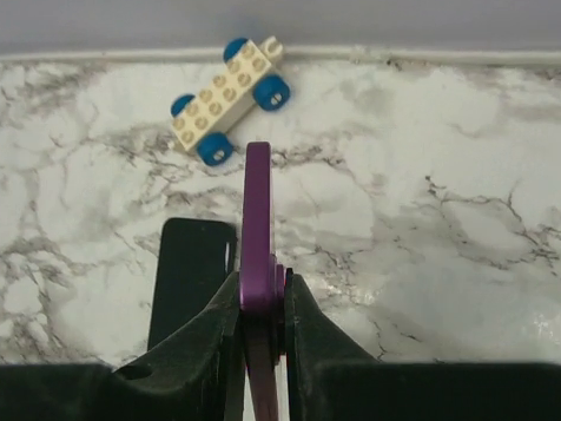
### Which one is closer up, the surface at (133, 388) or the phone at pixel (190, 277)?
surface at (133, 388)

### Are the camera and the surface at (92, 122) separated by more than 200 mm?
yep

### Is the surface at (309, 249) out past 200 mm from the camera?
yep

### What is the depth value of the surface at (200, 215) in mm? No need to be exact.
391

